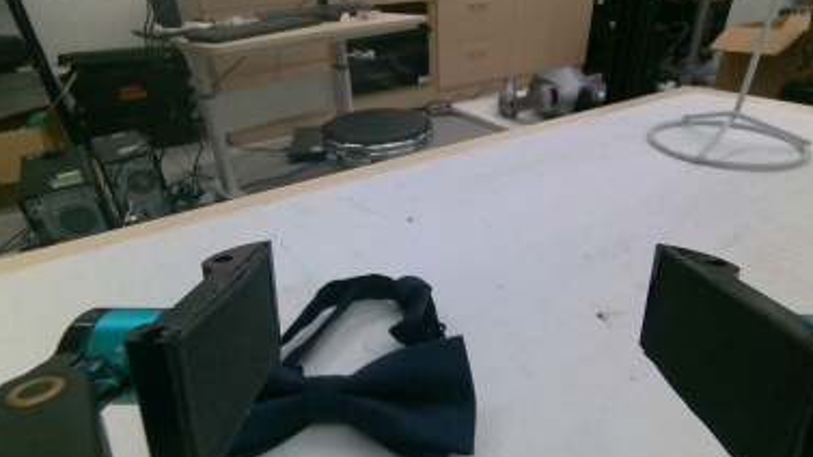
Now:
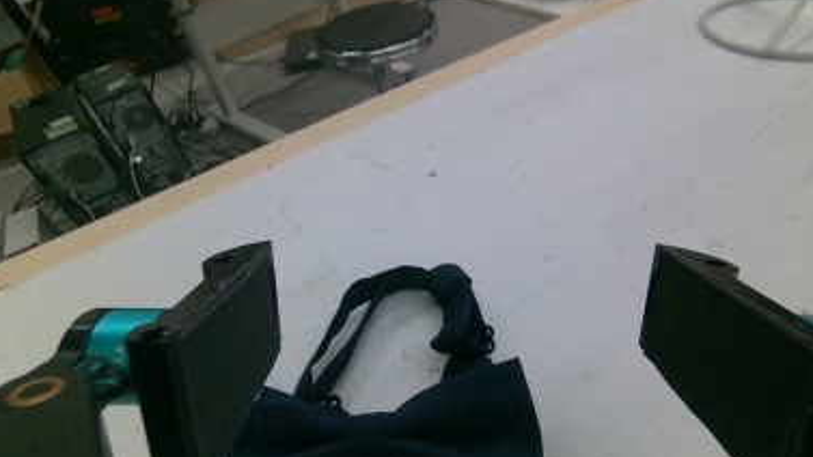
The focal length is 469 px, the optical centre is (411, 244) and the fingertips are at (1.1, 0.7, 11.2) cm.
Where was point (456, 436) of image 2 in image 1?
[401, 397]
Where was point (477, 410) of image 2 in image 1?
[422, 375]
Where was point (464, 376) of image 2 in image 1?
[414, 347]
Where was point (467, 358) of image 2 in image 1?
[419, 341]
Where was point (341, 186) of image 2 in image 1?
[329, 221]
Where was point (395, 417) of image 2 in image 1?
[349, 379]
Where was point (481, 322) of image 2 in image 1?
[436, 320]
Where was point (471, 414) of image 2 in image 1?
[416, 378]
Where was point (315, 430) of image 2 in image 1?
[278, 383]
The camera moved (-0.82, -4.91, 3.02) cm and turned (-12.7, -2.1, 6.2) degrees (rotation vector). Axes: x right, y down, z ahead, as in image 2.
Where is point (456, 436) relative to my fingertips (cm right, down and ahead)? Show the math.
Match in image 1: (401, 397)
Lens distortion: small
Without the rotation = (401, 397) rotated by (12.7, 2.1, -6.2) degrees = (429, 288)
Shift in y = 288 − 436 = -148 px
Pixels from centre = 288 − 244 = 44 px
Depth = (focal length × move down − pixels from centre × move ahead) / shift = (469 × (-4.91) − 44 × 3.02) / (-148) = (-2302.79 − 132.88) / (-148) = -2435.67 / (-148) = 16.5 cm
Right of the camera = (x − centre x) × depth / focal length = (456 − 411) × 16.5 / 469 = 1.6 cm
Down from the camera = (y − centre y) × depth / focal length = (436 − 244) × 16.5 / 469 = 6.8 cm
From the fingertips = (right, down, depth) − fingertips = (1.6, 6.8, 16.5) − (1.1, 0.7, 11.2) = (0.5, 6.1, 5.3) cm
If I closed now, would that point be between the fingertips? no
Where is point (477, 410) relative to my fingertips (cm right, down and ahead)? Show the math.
Match in image 1: (422, 375)
Lens distortion: small
Without the rotation = (422, 375) rotated by (12.7, 2.1, -6.2) degrees = (447, 265)
Shift in y = 265 − 410 = -145 px
Pixels from centre = 265 − 244 = 21 px
Depth = (focal length × move down − pixels from centre × move ahead) / shift = (469 × (-4.91) − 21 × 3.02) / (-145) = (-2302.79 − 63.42) / (-145) = -2366.21 / (-145) = 16.3 cm
Right of the camera = (x − centre x) × depth / focal length = (477 − 411) × 16.3 / 469 = 2.3 cm
Down from the camera = (y − centre y) × depth / focal length = (410 − 244) × 16.3 / 469 = 5.8 cm
From the fingertips = (right, down, depth) − fingertips = (2.3, 5.8, 16.3) − (1.1, 0.7, 11.2) = (1.2, 5.1, 5.1) cm
If I closed now, would that point be between the fingertips? no
